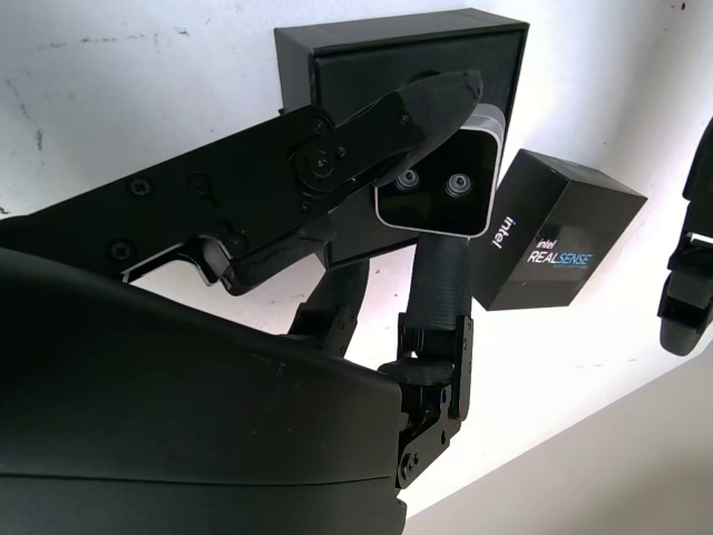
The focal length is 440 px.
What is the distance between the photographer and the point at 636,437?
0.90 metres

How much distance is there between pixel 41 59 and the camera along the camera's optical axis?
13.2cm

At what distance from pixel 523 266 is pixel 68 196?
22.5 cm

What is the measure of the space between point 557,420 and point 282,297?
570mm

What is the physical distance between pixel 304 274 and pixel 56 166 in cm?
12.0

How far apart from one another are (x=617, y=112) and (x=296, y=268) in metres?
0.22

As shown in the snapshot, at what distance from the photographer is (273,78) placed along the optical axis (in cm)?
16.6

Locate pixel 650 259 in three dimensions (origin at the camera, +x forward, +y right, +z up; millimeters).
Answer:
(432, 282, 9)

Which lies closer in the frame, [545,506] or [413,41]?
[413,41]

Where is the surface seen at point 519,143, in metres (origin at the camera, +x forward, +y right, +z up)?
(0.248, 0.087, 0.071)

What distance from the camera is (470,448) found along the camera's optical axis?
1.793 feet

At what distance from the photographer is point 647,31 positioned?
9.48 inches

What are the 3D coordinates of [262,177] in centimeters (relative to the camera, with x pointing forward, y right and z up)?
(8.3, -2.0, 1.7)

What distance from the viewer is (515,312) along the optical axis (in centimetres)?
37.3

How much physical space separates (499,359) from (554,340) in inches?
2.88

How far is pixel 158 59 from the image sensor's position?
0.15 metres

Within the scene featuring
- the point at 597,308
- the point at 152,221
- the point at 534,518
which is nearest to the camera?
the point at 152,221

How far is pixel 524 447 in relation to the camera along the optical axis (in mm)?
655

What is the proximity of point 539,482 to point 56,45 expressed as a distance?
1.00 metres

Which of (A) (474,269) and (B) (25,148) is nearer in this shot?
(B) (25,148)

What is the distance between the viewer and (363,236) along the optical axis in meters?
0.18

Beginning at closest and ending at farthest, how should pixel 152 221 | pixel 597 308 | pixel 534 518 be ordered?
pixel 152 221
pixel 597 308
pixel 534 518

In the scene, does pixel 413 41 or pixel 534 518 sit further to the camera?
pixel 534 518
